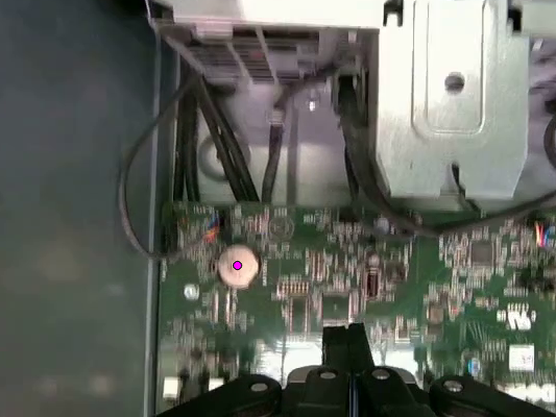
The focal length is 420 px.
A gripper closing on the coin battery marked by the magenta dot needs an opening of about 0.020 m.
